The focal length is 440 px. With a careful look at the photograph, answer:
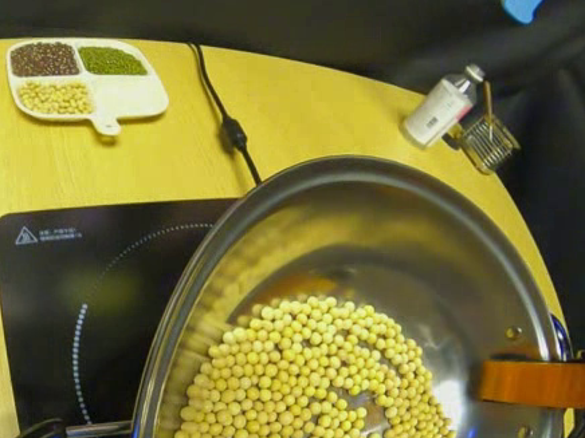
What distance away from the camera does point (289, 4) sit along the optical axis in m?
0.50

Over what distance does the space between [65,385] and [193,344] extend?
8.1 cm

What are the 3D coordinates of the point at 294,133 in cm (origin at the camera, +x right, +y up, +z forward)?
(0.9, 11.2, 50.4)

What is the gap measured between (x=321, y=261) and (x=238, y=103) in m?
0.31

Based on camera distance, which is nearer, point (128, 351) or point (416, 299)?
point (128, 351)

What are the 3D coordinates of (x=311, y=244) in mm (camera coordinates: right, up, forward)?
(10, -14, 220)

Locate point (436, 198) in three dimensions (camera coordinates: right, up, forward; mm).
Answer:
(84, 16, 234)

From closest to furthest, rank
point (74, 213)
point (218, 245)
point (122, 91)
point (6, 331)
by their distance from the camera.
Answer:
point (218, 245)
point (6, 331)
point (74, 213)
point (122, 91)

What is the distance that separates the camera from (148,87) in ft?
1.32

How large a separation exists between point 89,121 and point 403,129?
0.50 meters

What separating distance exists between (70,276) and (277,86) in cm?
42.3

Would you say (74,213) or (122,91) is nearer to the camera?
(74,213)

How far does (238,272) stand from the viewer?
19.0 cm

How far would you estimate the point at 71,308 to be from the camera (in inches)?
8.19

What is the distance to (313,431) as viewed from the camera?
0.20m

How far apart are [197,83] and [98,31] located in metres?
0.13

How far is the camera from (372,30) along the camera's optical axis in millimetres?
630

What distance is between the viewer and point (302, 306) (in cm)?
23.1

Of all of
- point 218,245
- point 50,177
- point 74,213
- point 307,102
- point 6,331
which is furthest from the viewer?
point 307,102

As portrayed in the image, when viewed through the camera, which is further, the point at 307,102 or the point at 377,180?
the point at 307,102

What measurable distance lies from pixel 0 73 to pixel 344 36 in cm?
48.4

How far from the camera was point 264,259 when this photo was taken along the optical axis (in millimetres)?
202

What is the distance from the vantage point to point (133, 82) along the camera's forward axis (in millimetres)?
397
